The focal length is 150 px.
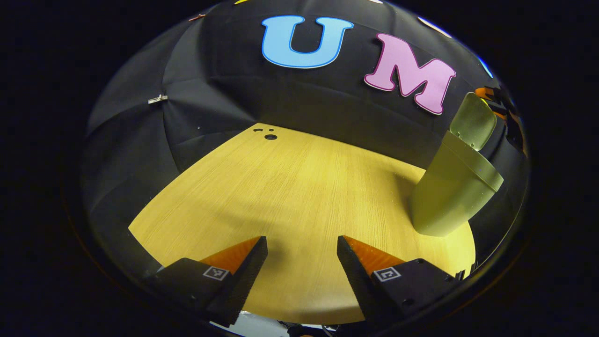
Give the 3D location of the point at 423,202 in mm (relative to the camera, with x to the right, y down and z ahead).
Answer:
(348, 92, 311)

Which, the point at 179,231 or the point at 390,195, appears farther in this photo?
the point at 390,195

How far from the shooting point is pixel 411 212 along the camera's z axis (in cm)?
35.6

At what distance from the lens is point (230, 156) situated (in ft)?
1.541

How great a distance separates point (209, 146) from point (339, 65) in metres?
0.751

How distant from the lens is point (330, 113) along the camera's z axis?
1.839 feet

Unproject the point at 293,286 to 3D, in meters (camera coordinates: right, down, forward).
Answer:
(-0.011, 0.215, 0.184)

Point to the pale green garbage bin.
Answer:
(451, 192)

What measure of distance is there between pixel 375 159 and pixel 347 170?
0.221 metres

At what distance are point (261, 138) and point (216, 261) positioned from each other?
23.49 inches

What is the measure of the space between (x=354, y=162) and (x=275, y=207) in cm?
38.3

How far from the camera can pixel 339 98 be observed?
0.498 metres

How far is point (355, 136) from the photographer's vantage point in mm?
614

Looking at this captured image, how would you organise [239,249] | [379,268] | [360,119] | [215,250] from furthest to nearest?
[360,119], [215,250], [239,249], [379,268]

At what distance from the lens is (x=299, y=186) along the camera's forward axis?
0.404m

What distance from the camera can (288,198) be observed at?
0.362 meters

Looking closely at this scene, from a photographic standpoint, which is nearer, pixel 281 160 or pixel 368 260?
pixel 368 260

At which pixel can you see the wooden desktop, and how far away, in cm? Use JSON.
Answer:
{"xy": [290, 187], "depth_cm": 39.6}

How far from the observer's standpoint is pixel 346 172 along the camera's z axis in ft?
1.629
